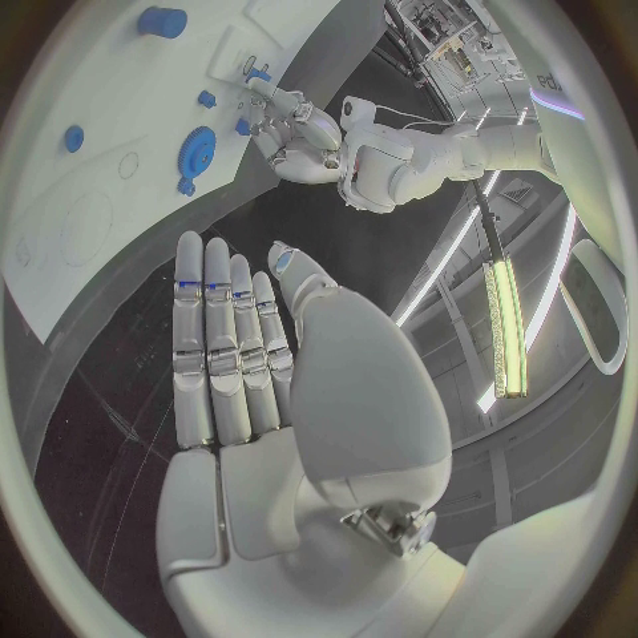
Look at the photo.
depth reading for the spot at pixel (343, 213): 104 cm
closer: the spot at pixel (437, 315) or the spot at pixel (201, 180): the spot at pixel (201, 180)
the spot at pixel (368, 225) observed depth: 108 cm
